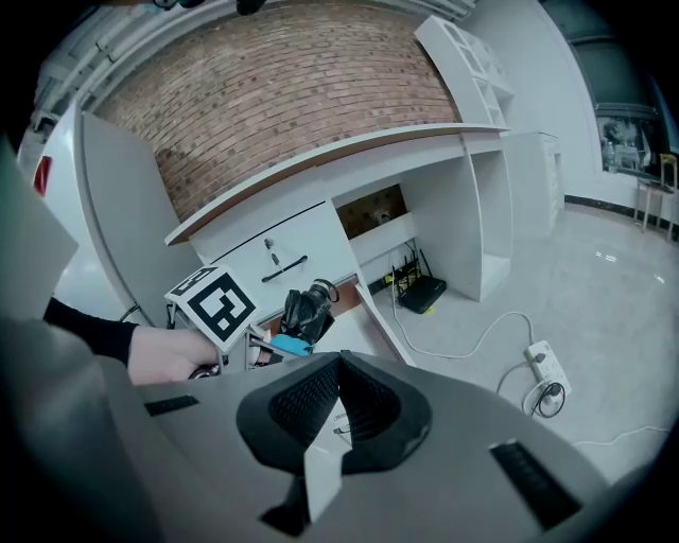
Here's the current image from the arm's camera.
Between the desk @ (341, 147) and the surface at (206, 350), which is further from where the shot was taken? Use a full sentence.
From the camera's viewpoint, the farther of the surface at (206, 350) and the desk @ (341, 147) is the desk @ (341, 147).

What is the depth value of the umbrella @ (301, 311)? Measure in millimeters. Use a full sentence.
Relative to the camera, the umbrella @ (301, 311) sits at a depth of 254 mm.

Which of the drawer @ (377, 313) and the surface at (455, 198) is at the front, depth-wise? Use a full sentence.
Comparing the drawer @ (377, 313) and the surface at (455, 198), the smaller distance from the camera belongs to the drawer @ (377, 313).

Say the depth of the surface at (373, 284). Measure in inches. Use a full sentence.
From where the picture was taken, the surface at (373, 284) is about 40.4 in away.

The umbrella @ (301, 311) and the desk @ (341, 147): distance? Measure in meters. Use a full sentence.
The vector from the umbrella @ (301, 311) to the desk @ (341, 147) has a length of 0.300 m.

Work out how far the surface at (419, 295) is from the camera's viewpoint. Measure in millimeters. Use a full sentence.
The camera sees the surface at (419, 295) at a depth of 803 mm.

